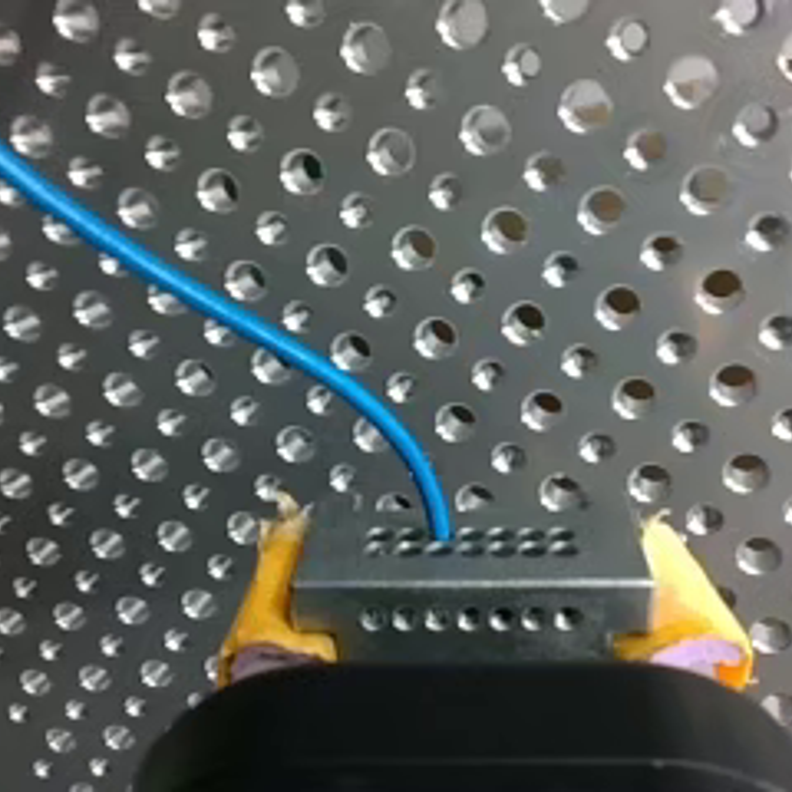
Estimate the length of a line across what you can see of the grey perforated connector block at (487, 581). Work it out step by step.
True size ≈ 4.0 cm
Edge pixels: (298, 579), (651, 584)
Apparent size = √((651 − 298)² + (584 − 579)²) = 353 px
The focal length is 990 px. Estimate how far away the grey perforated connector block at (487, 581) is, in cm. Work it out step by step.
Distance = focal length × true size / apparent size = 990 × 4.0 / 353 = 11.2 cm
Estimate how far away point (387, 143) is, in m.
0.20
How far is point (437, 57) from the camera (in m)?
0.19
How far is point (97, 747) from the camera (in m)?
0.29
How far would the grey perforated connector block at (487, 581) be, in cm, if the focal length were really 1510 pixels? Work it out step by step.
Distance = focal length × true size / apparent size = 1510 × 4.0 / 353 = 17.1 cm
